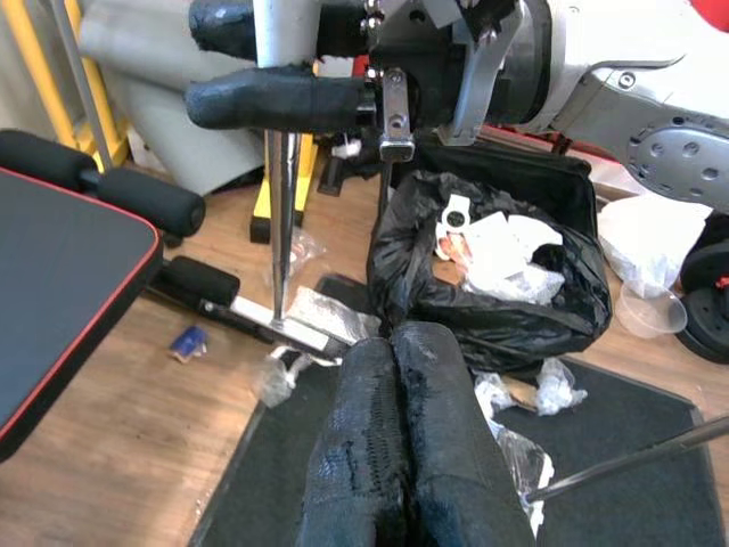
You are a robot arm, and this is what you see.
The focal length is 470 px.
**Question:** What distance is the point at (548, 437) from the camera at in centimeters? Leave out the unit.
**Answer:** 90.3

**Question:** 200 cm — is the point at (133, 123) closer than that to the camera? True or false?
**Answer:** True

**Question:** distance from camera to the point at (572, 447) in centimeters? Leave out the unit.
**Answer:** 89.9

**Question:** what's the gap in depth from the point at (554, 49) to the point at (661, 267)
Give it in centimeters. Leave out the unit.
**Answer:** 94.7

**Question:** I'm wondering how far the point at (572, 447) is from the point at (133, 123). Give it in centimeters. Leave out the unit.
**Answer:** 115.8

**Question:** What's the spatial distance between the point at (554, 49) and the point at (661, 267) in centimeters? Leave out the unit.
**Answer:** 114.8

